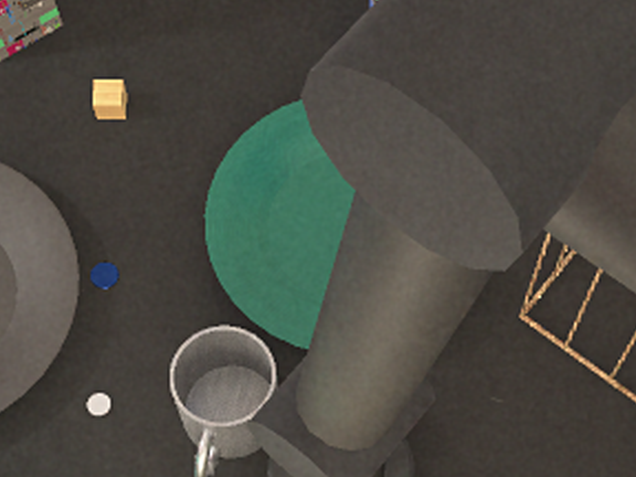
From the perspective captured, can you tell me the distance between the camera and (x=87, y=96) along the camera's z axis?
123.4 cm

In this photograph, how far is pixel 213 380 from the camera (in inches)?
43.80

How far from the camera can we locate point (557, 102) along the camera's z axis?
15.62 inches

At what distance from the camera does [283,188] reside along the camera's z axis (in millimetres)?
1187
